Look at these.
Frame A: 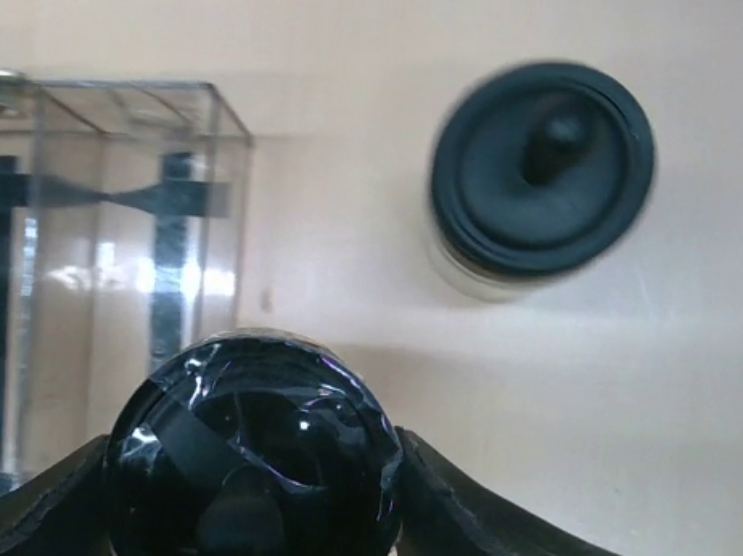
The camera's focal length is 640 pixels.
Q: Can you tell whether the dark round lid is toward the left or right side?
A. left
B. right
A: B
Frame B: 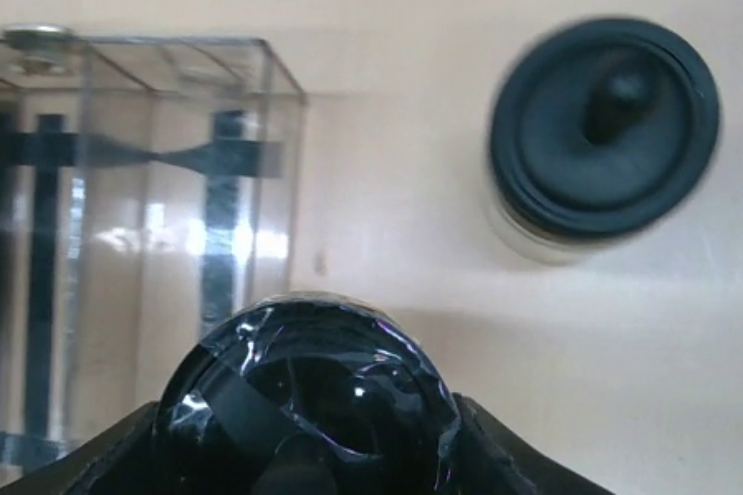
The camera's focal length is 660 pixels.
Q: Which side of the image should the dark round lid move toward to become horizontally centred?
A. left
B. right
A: A
